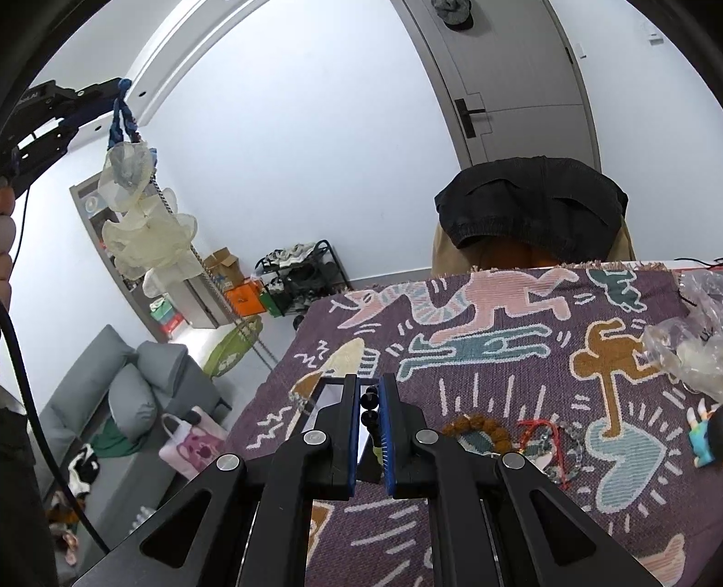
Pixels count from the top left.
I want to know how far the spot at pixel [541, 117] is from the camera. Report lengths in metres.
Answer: Roughly 1.092 m.
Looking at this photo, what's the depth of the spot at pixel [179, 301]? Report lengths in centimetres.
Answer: I'd estimate 284.5 cm.
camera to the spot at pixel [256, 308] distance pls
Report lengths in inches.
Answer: I'd estimate 101.6 in.
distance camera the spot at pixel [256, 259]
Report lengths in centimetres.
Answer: 239.7 cm from the camera.
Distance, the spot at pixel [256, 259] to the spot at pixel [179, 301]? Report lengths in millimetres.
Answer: Close to 1361 mm.
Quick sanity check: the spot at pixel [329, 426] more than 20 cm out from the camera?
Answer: no
